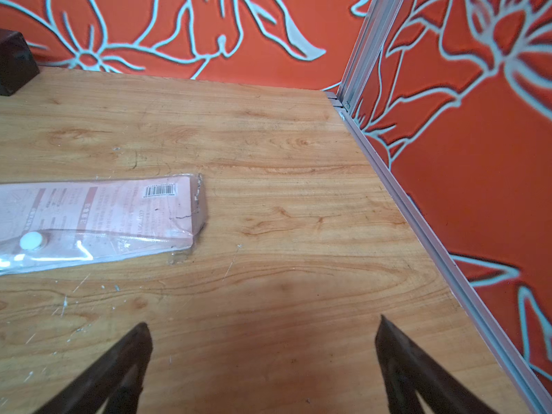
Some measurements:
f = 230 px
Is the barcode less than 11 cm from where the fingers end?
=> Nope
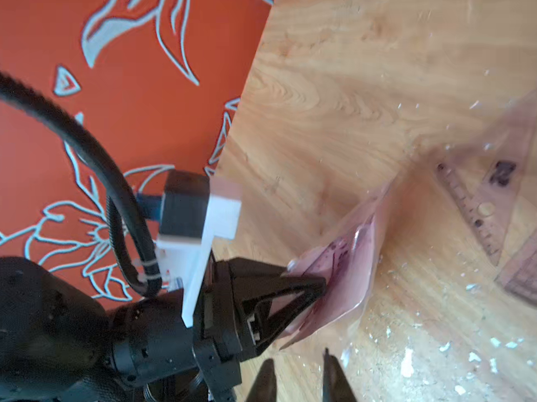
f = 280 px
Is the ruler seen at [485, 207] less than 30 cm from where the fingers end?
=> Yep
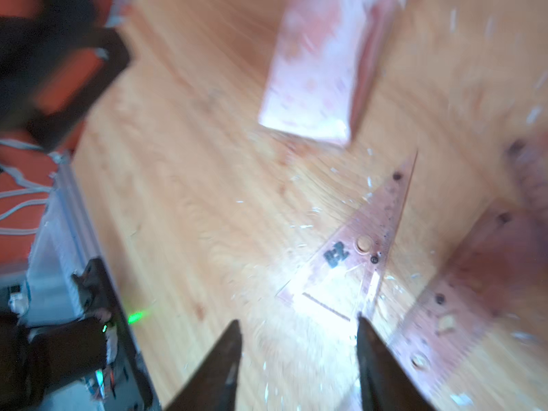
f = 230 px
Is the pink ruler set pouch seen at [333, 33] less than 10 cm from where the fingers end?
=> Nope
